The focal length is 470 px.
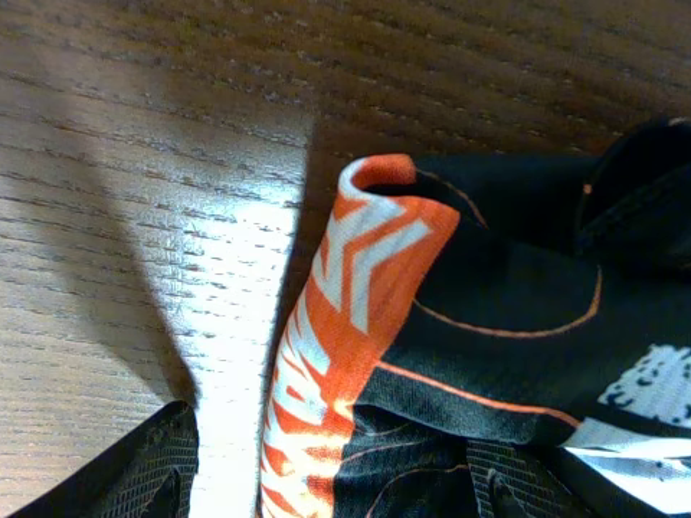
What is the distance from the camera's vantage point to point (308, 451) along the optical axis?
8.1 centimetres

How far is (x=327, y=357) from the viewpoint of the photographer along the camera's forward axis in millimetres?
71

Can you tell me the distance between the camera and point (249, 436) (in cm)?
10.6

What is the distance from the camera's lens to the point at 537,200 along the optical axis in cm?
7.0

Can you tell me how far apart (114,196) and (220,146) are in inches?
0.66

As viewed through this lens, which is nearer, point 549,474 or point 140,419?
point 549,474

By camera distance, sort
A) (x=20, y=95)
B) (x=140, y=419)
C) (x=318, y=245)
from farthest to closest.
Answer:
(x=140, y=419) → (x=318, y=245) → (x=20, y=95)

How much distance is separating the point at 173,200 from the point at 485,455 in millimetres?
66

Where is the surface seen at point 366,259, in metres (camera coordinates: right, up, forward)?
(0.003, 0.000, 0.064)

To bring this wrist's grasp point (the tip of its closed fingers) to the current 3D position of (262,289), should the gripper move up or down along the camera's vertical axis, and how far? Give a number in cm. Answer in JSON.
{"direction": "up", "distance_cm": 2.9}

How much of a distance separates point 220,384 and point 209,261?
0.032 meters

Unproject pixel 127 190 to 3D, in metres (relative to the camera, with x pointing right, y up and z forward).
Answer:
(-0.030, 0.009, 0.063)

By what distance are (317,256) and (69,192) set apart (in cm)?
3.5

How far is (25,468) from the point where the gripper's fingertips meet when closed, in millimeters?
71

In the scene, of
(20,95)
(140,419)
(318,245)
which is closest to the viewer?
(20,95)

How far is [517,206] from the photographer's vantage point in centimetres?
7.0

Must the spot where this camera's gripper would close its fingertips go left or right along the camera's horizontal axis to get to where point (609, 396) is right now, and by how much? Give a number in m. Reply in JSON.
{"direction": "right", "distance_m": 0.040}

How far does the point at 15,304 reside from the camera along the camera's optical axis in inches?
2.87

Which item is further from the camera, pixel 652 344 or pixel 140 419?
pixel 140 419

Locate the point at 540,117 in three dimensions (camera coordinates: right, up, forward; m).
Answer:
(0.027, 0.020, 0.066)

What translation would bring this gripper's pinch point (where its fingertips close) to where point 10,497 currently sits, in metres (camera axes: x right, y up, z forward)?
(-0.078, -0.024, 0.015)

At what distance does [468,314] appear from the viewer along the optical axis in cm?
6.4

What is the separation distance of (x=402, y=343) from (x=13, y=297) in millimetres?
61

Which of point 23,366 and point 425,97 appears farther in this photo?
point 23,366

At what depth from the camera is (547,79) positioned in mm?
63

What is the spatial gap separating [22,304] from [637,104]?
0.098 m

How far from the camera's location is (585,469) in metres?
0.065
